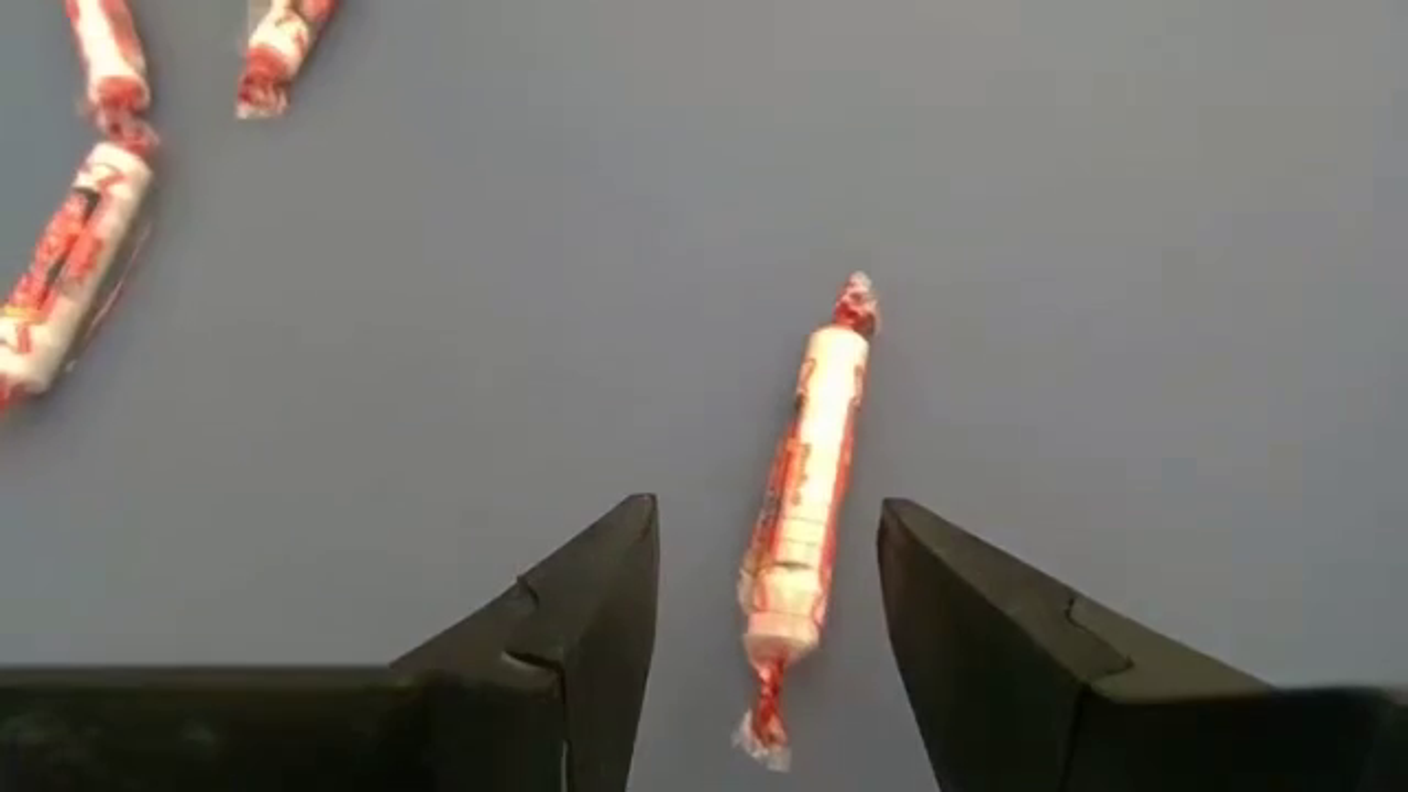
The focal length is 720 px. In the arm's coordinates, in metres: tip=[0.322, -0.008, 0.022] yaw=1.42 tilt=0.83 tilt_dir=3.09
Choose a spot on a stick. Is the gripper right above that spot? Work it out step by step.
Stick: at (795, 496)
Spot straight below the gripper: (779, 552)
Gap right in the image ~ 0.002 m
Gap up in the image ~ 0.010 m
Image right, in the arm's axes = (cos(yaw), sin(yaw)) = (cos(1.42), sin(1.42)) = (0.150, 0.989)
Image up, in the arm's axes = (-sin(yaw), cos(yaw)) = (-0.989, 0.150)
Move = gap right * image right + gap up * image up = 0.002 * (0.150, 0.989) + 0.010 * (-0.989, 0.150) = (-0.010, 0.003) m
Goal = tip + move = (0.322, -0.008) + (-0.010, 0.003) = (0.312, -0.005) m
Distance to move = sqrt((-0.010)**2 + 0.003**2) = 0.010 m
Lined up (within 0.02 m)? 0.010 < 0.02, so yes
